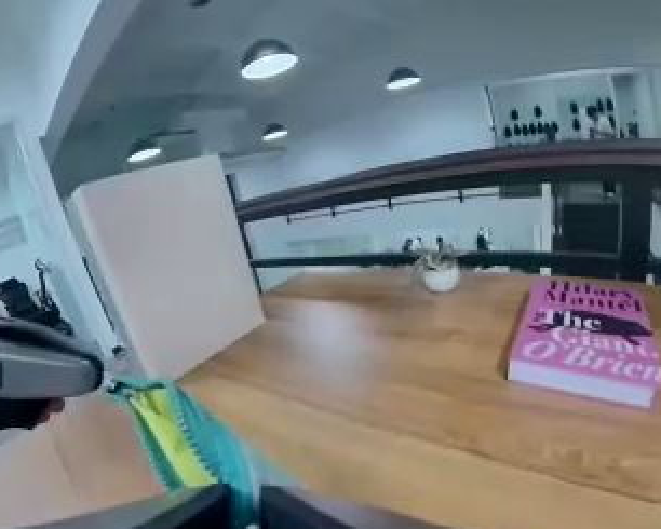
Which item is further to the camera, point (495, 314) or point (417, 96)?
point (417, 96)

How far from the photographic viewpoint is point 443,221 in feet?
18.051

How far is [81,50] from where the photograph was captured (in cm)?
132.3

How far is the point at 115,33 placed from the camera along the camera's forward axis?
133.8cm

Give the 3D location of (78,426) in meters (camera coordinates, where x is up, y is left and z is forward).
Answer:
(-0.228, 0.358, 0.340)

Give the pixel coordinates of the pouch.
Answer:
[176,437]

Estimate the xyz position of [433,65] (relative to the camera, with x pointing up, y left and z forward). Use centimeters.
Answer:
(297.8, -161.0, 474.3)

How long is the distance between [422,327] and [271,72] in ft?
9.682

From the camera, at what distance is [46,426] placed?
344 millimetres

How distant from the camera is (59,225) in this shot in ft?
7.003

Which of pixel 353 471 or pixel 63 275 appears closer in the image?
pixel 353 471

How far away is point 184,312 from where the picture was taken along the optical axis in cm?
46.1

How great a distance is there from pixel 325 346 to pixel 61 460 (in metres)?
0.403

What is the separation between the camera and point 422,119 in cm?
536.7

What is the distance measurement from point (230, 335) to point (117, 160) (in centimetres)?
488.6

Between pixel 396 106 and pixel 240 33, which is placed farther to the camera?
pixel 396 106

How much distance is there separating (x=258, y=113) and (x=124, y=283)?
600.3 centimetres

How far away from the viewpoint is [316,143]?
6155mm
